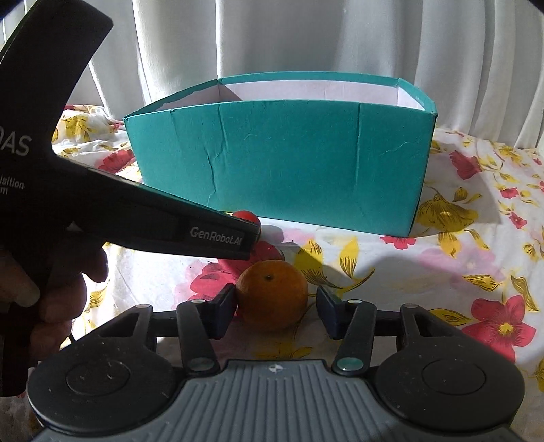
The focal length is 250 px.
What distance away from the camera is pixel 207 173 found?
8.60 inches

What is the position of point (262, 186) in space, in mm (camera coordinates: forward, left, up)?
(209, 11, 36)

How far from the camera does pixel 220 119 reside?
178mm

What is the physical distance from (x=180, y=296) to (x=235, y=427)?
15.1cm

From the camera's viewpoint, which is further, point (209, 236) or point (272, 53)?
point (272, 53)

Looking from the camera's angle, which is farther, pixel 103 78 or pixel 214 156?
pixel 103 78

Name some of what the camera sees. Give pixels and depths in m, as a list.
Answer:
- soft cloth [476, 211]: 0.210 m
- teal box [282, 153]: 0.182 m

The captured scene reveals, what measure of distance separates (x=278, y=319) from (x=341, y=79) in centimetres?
32.0

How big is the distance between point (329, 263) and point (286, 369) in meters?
0.136

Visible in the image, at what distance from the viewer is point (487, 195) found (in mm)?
228

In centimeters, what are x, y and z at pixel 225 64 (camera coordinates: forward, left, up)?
(34.9, 8.2, 27.2)

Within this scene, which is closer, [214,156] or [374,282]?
[374,282]

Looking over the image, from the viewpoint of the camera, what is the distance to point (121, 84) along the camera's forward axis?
39.9cm

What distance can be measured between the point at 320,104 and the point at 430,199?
168 mm

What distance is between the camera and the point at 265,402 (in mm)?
45

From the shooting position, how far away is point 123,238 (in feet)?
0.248

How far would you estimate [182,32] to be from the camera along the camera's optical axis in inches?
12.36

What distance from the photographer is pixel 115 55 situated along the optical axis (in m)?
0.350
